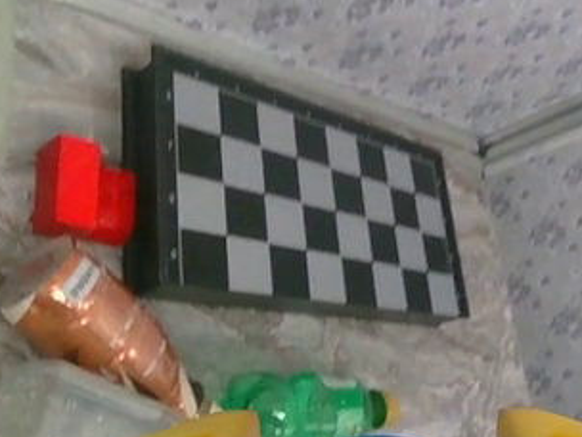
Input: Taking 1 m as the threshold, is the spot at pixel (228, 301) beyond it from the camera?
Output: no
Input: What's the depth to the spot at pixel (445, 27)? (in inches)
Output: about 28 in
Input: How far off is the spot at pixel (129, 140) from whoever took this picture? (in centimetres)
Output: about 55 cm
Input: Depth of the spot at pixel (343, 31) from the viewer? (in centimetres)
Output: about 71 cm
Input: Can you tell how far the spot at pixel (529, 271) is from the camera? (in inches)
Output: about 37 in
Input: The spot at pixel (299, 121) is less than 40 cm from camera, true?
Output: no
